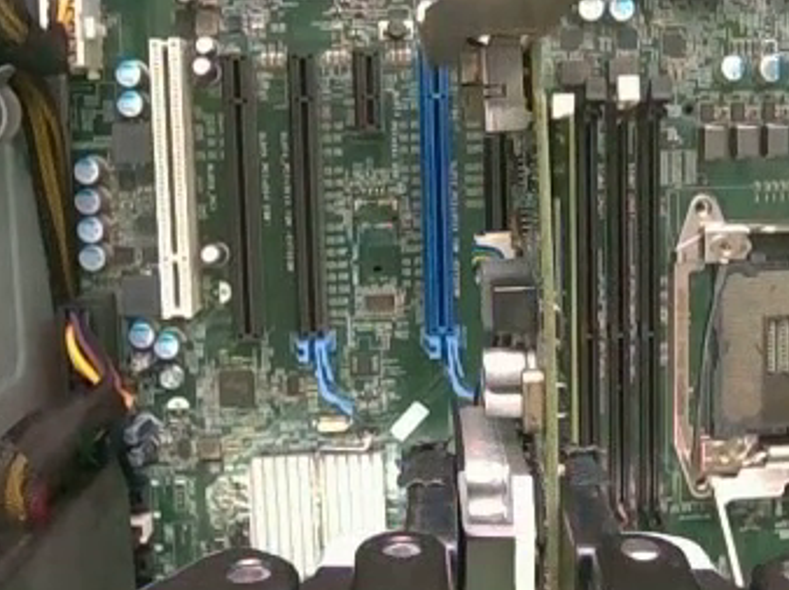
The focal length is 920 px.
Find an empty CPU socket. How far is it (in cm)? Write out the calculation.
Location: (787, 334)
Edge pixels: (787, 262), (787, 432)
Size in pixels = 432 - 262 = 170 px
Actual size ≈ 5.8 cm
Depth = focal length · actual size / size in pixels = 920 · 5.8 / 170 = 31.4 cm
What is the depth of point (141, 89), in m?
0.285
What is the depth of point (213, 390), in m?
0.299
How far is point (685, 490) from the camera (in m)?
0.308
